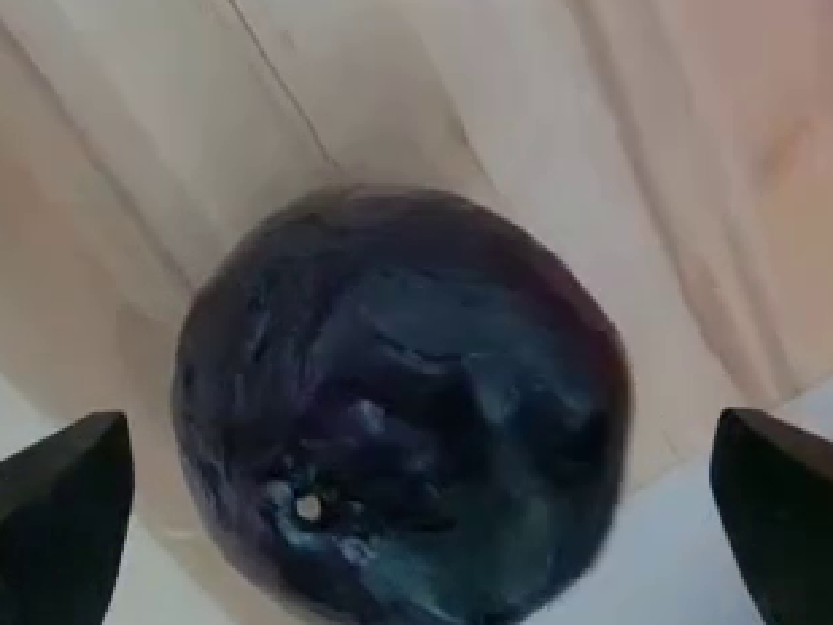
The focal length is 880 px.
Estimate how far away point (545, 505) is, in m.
0.109
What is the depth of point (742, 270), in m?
0.167
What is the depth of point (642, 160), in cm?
15.4
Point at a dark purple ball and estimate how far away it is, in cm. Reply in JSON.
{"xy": [397, 448], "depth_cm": 10.5}
